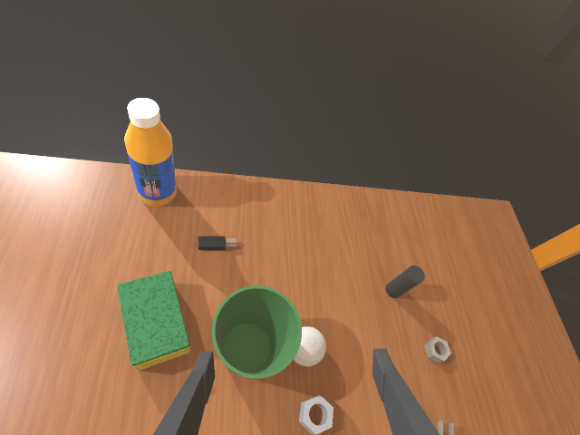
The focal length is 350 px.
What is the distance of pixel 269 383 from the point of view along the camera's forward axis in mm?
390

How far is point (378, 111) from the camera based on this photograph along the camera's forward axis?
1986 mm

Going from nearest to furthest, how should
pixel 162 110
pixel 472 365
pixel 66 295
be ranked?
pixel 66 295, pixel 472 365, pixel 162 110

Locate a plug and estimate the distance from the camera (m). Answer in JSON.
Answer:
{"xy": [216, 243], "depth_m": 0.449}

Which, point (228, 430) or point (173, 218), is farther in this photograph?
point (173, 218)

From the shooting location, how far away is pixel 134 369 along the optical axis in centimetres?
36.9

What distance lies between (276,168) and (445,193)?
86.9cm

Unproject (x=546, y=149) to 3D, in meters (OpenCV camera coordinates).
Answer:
(1.588, -0.423, 2.167)

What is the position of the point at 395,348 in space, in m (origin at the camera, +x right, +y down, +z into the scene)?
(0.134, 0.166, 0.443)

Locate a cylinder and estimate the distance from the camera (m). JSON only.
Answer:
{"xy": [405, 282], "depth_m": 0.439}

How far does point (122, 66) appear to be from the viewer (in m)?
1.724

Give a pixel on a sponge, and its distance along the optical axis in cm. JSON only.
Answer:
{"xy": [152, 320], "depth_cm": 36.1}

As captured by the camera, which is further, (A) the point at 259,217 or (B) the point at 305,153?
(B) the point at 305,153

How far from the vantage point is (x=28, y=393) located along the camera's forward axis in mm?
339

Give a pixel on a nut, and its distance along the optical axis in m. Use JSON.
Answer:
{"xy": [326, 415], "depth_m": 0.374}

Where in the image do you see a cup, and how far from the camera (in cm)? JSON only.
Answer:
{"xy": [256, 332], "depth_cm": 41.2}

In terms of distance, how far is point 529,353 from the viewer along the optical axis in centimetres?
48.2

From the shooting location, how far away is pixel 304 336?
1.263 feet

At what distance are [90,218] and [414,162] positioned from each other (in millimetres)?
1691

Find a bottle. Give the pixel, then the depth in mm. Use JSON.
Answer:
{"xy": [150, 153], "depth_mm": 383}

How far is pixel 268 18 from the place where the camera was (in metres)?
2.215

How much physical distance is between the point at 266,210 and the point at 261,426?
26.7 centimetres

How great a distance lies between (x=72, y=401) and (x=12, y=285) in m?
0.146
